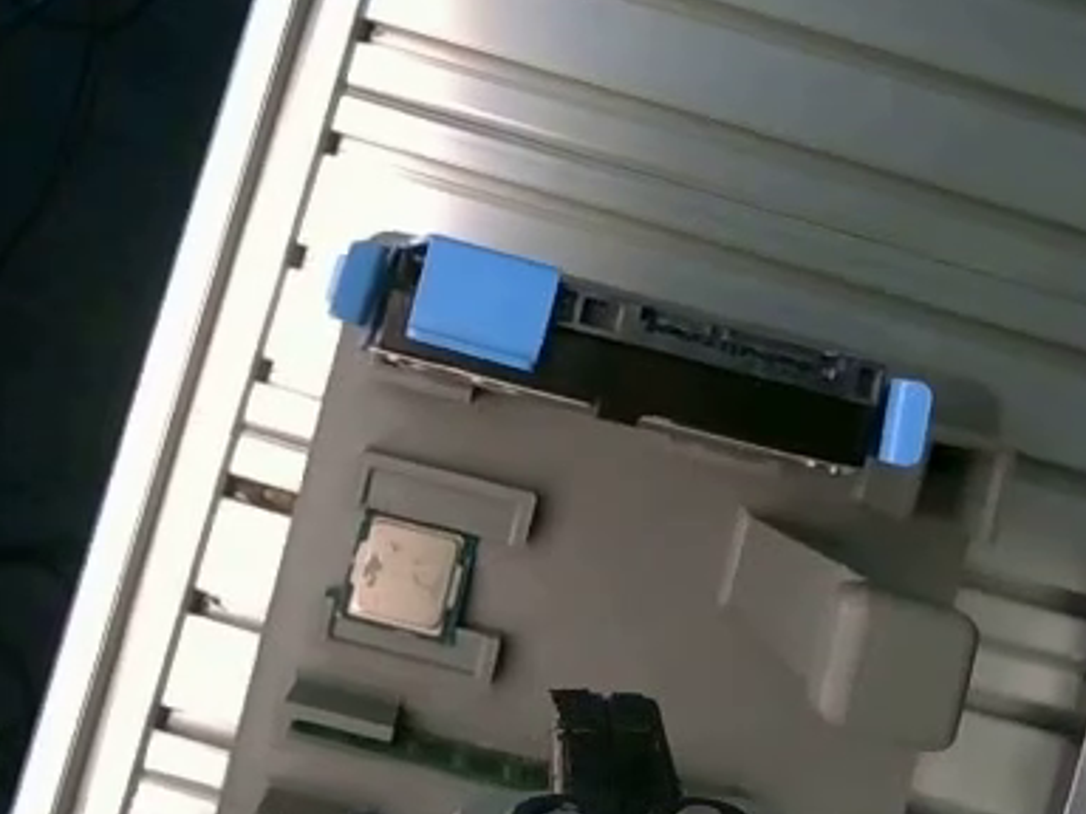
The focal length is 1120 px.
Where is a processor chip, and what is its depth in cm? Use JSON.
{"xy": [405, 575], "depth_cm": 35.4}
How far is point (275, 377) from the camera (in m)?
0.38
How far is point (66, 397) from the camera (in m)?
1.16
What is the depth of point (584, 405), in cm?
22.0
